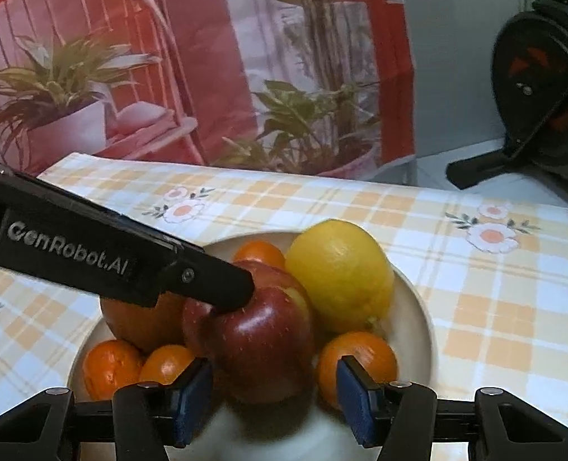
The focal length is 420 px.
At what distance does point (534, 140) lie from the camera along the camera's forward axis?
1.079m

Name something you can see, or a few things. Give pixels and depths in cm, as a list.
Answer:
- red plant-print curtain (181, 17): 63.3 cm
- mandarin (376, 354): 17.3 cm

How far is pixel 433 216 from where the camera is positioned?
307 millimetres

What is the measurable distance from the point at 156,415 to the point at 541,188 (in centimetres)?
132.6

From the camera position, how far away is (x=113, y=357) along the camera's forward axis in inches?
7.64

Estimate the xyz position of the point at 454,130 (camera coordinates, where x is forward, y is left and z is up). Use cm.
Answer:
(134.6, -59.3, 35.7)

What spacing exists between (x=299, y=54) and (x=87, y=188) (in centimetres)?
48.3

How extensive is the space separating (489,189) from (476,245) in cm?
102.3

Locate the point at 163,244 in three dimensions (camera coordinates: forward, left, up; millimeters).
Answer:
(109, 32, -4)

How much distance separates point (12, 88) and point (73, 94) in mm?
108

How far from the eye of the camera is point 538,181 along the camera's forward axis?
1.136m

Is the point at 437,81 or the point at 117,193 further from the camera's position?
the point at 437,81

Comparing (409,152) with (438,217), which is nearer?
(438,217)

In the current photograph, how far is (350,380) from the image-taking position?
4.55 inches

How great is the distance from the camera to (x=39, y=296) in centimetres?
31.8

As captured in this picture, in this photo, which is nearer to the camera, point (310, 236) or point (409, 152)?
point (310, 236)

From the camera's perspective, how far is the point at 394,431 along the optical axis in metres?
0.073

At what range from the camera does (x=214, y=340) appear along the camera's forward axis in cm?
15.0
